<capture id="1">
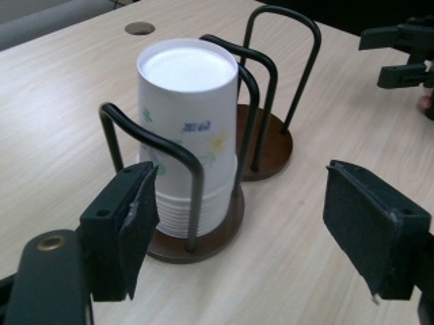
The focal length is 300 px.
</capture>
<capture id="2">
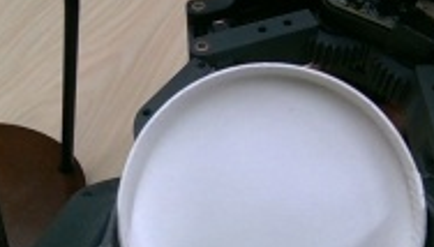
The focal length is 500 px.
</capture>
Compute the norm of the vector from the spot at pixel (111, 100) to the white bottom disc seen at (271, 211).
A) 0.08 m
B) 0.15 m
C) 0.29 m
C
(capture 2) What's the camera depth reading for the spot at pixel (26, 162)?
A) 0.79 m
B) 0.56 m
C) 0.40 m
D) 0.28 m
D
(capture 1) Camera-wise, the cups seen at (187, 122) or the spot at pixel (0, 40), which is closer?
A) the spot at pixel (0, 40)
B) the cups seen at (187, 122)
B
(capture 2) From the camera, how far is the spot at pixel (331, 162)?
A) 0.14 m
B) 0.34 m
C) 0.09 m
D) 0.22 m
C
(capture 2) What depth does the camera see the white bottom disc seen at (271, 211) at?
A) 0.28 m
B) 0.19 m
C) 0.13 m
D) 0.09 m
D
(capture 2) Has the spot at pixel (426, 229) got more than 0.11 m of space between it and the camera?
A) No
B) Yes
A
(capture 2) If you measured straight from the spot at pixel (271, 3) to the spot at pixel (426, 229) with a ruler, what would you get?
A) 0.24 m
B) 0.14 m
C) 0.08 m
B
